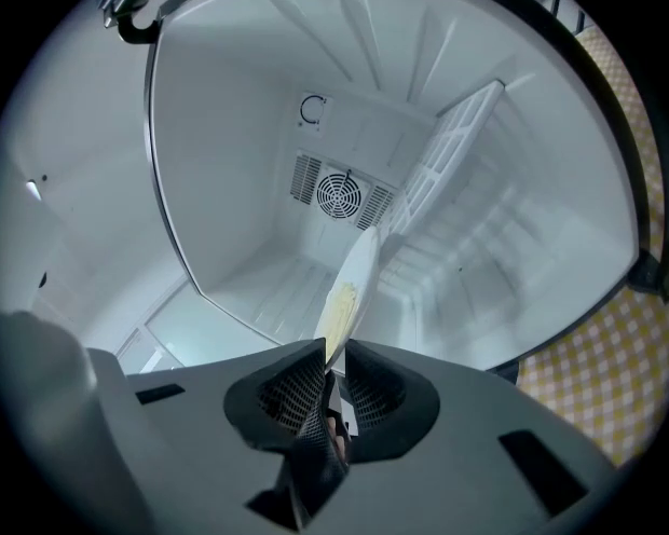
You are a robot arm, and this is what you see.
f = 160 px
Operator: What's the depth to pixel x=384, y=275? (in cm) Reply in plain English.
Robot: The z-distance from the camera to pixel x=384, y=275 is 35.5 centimetres.
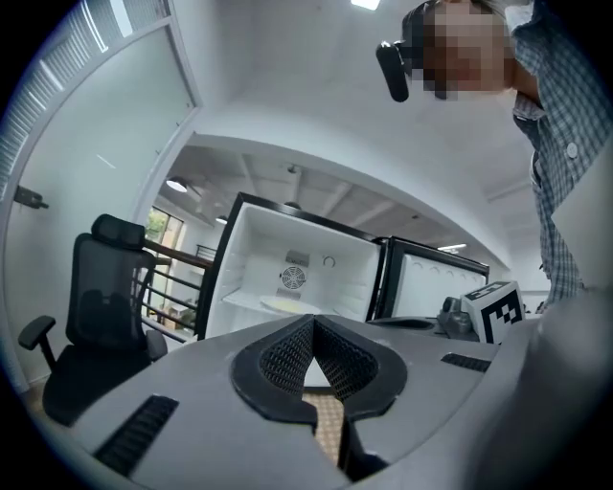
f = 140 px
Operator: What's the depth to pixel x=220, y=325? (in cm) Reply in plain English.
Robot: The z-distance from the camera to pixel x=220, y=325 is 32.6 centimetres.
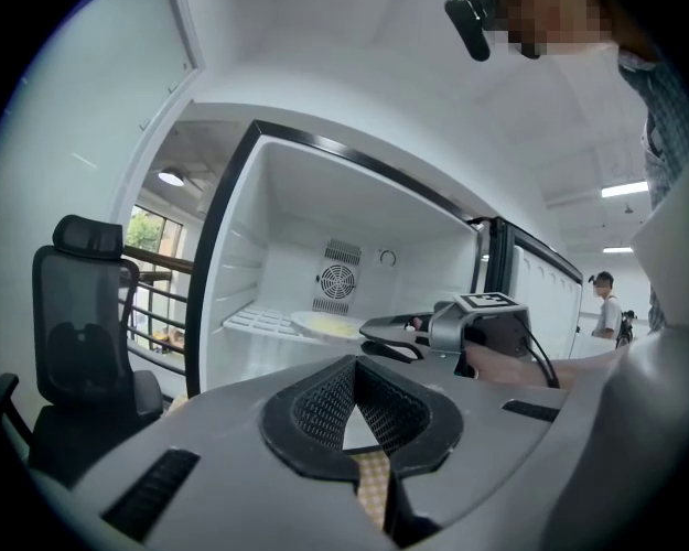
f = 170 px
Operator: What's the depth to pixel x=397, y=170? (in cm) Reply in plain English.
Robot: The z-distance from the camera to pixel x=397, y=170 is 20.3 centimetres.
